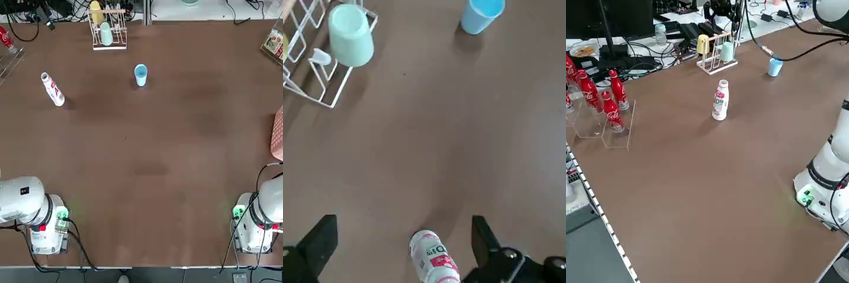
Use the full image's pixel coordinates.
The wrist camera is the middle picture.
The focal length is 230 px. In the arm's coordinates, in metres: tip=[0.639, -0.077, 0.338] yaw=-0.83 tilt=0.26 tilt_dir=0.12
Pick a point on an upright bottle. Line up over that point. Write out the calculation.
Upright bottle: pixel (431, 259)
Spot straight below the gripper: (392, 182)
Gap right in the picture: about 0.060 m
Gap up in the picture: about -0.115 m
Picture right, in the arm's axes = (cos(yaw), sin(yaw)) = (cos(-0.83), sin(-0.83)) = (0.675, -0.738)
Picture up, in the arm's axes = (-sin(yaw), cos(yaw)) = (0.738, 0.675)
Move = gap right * picture right + gap up * picture up = 0.060 * (0.675, -0.738) + (-0.115) * (0.738, 0.675) = (-0.044, -0.122) m
Target = tip + move = (0.639, -0.077) + (-0.044, -0.122) = (0.595, -0.199) m
Distance to move = sqrt((-0.044)^2 + (-0.122)^2) = 0.130 m
Lined up already (within 0.02 m)? 0.130 >= 0.02, so no
